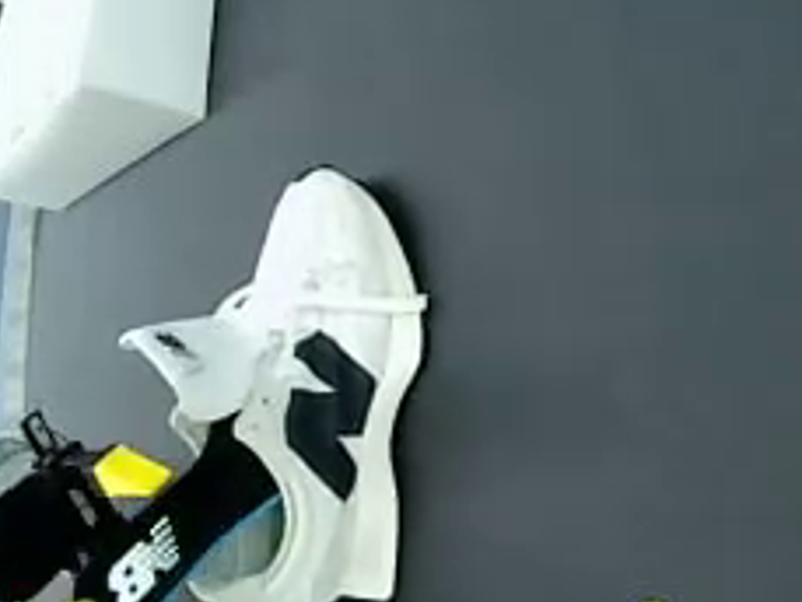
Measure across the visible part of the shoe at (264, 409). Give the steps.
Physical size ≈ 15.1 cm
Edges: (179, 433), (419, 366)
Apparent size = √((419 − 179)² + (433 − 366)²) = 249 px
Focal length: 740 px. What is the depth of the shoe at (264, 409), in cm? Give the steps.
Distance from the camera = focal length × physical size / apparent size = 740 × 15.1 / 249 = 44.9 cm
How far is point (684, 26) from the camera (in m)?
0.35
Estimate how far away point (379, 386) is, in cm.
45.3
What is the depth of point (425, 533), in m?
0.45
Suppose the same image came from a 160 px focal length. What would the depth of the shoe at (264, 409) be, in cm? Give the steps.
Distance from the camera = focal length × physical size / apparent size = 160 × 15.1 / 249 = 9.7 cm
